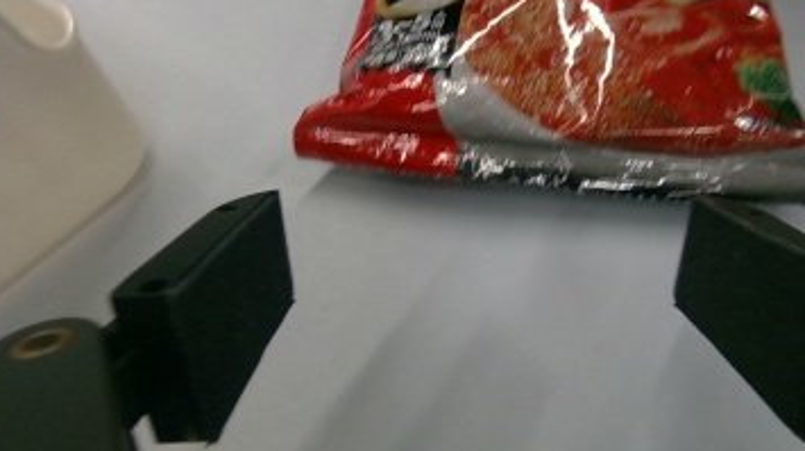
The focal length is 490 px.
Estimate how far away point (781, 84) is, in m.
0.141
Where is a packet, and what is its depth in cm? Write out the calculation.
Pixel: (583, 75)
Edge pixels: (346, 61), (788, 82)
Size in the image = sqrt((788 - 346)**2 + (82 - 61)**2) = 442 px
Physical size ~ 13.4 cm
Distance = focal length * physical size / size in the image = 490 * 13.4 / 442 = 14.9 cm
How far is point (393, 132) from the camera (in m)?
0.150
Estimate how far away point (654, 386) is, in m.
0.130
